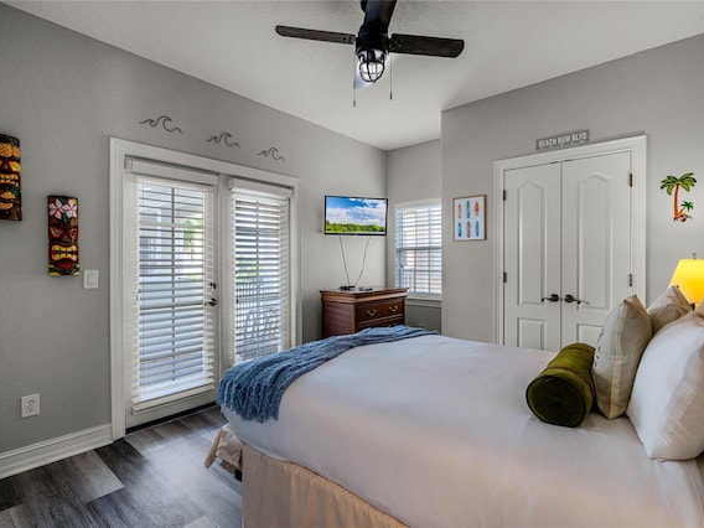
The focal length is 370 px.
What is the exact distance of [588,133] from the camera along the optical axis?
297 cm

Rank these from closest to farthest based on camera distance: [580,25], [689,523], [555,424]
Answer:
[689,523] → [555,424] → [580,25]

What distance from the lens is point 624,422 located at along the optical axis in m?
1.14

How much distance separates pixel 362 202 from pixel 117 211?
2.52m

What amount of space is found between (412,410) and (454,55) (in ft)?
6.88

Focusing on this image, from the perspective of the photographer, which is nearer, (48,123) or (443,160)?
(48,123)

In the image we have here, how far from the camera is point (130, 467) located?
7.78 feet

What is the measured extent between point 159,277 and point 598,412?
299 cm

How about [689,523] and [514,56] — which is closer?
[689,523]

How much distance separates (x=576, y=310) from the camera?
3030 mm

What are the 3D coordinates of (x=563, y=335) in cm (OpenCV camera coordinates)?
(184, 62, 311)

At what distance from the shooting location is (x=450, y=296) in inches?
150

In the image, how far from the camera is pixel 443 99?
3.55m

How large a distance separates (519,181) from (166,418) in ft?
12.1

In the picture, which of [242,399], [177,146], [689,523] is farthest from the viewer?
[177,146]

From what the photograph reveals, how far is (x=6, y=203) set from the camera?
228cm

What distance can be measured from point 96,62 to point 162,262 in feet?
4.85

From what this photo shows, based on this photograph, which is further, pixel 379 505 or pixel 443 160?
pixel 443 160

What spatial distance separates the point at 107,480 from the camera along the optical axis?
2238 millimetres

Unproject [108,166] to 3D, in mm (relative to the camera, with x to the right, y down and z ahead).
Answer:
(-1750, -703, 2744)

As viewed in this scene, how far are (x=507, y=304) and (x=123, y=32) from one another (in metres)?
3.72

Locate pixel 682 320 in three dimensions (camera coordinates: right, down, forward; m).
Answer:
(1.10, 0.19, 1.18)

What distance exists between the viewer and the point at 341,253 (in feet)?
15.1
